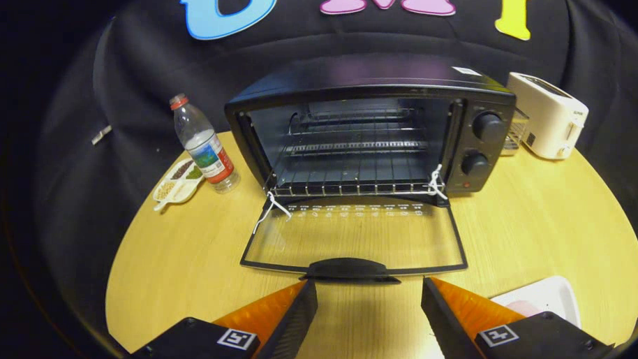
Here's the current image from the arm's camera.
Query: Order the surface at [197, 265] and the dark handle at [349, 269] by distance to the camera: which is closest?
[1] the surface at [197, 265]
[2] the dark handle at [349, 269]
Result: [2]
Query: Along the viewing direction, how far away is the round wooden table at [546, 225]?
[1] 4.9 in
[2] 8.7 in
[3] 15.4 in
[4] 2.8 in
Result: [2]
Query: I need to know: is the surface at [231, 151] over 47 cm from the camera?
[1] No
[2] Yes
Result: [2]
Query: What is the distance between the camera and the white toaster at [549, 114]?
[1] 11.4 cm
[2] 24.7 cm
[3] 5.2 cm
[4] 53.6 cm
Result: [2]
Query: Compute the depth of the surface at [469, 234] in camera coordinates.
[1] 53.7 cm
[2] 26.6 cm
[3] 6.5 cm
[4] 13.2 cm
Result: [2]
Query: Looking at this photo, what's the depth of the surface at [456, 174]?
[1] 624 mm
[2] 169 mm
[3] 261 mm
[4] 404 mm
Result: [3]
